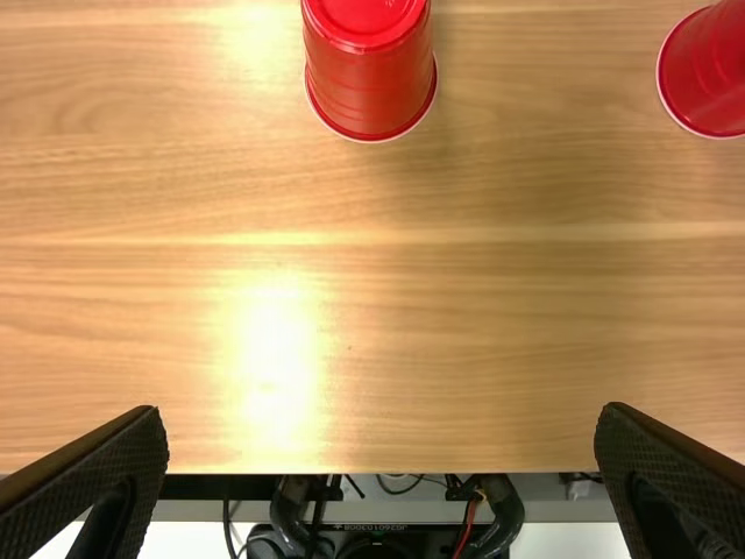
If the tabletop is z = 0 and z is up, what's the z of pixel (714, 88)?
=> Its height is 3.5 cm.
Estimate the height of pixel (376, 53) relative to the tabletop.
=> Its height is 10.5 cm.
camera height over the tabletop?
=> The camera is at 33.8 cm.
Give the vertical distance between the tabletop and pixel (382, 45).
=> It's 10.9 cm up.
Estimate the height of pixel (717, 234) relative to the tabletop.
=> Its height is 0.0 cm.
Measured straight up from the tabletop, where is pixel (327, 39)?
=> It's 10.8 cm up.
